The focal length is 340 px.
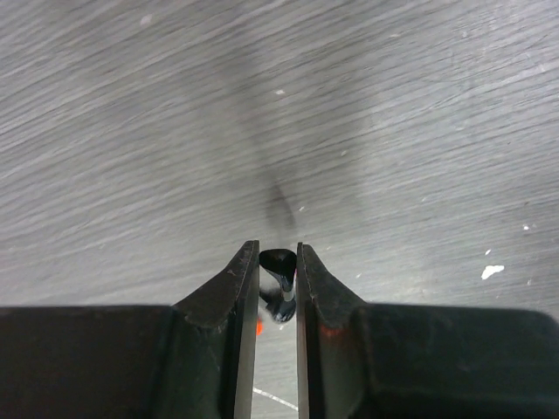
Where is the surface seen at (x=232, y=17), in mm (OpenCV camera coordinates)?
(-16, -67, 118)

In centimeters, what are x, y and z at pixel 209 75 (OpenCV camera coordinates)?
(-2.7, -5.1, 12.9)

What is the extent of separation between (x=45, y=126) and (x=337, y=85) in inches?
5.00

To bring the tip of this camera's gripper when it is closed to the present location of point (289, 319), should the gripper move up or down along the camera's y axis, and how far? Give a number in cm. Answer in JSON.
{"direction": "down", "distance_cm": 4.2}

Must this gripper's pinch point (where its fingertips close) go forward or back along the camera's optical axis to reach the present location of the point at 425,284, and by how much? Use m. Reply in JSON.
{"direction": "forward", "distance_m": 0.023}

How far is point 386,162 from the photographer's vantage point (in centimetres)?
14.0

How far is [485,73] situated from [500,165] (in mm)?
38

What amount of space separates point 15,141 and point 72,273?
0.083 meters

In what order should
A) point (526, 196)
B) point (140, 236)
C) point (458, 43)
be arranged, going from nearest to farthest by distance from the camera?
point (458, 43) < point (526, 196) < point (140, 236)

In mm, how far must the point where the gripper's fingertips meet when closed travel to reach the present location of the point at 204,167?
48

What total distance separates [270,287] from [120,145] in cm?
10.2

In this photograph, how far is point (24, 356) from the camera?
0.032 m

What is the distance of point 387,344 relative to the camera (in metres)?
0.033

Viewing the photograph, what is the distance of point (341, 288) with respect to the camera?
0.309 feet

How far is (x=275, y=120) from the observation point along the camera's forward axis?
5.35 inches

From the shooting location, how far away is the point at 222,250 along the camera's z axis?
0.581ft

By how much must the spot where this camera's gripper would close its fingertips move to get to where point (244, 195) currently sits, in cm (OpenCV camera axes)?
(-1.4, -2.4, 0.7)

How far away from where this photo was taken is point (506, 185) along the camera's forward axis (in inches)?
5.48

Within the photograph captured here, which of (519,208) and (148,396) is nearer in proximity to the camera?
(148,396)

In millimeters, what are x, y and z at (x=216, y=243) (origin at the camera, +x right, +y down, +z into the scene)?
(-32, 17, 175)

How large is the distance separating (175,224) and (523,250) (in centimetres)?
16.5

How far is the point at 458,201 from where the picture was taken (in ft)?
0.478

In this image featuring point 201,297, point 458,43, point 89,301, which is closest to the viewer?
point 201,297

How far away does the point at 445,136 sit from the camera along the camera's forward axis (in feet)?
0.431

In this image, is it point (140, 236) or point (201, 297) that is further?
point (140, 236)

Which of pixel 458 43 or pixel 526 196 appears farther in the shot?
pixel 526 196
